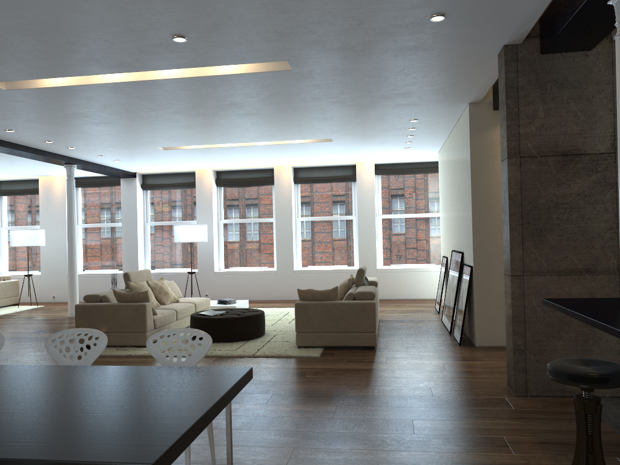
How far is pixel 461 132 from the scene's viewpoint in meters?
7.29

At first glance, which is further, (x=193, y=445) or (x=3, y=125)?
(x=3, y=125)

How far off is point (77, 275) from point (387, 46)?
8012mm

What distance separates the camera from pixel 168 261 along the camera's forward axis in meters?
12.8

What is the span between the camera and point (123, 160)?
1047 cm

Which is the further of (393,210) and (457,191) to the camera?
(393,210)

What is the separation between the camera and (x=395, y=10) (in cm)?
383

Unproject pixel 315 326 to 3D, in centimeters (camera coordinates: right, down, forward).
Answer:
(6, 117, 664)

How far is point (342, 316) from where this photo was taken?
660 cm

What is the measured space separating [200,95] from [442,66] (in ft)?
8.57

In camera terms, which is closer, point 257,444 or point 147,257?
point 257,444

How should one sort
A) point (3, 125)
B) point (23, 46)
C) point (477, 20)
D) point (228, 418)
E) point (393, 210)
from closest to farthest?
point (228, 418) → point (477, 20) → point (23, 46) → point (3, 125) → point (393, 210)

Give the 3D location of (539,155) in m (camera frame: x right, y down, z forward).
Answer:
(1.94, -0.65, 4.54)

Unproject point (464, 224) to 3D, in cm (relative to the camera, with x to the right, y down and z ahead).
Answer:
(209, -11, 724)

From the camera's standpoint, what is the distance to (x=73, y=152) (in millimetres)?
9487

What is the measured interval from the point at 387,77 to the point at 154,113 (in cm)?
302

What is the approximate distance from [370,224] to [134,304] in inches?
239

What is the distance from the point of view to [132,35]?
4.17m

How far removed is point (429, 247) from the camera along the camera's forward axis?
39.0 feet

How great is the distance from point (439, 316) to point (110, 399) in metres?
7.53

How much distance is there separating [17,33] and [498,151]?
204 inches

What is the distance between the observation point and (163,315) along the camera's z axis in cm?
749

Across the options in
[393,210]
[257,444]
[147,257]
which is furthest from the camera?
[147,257]
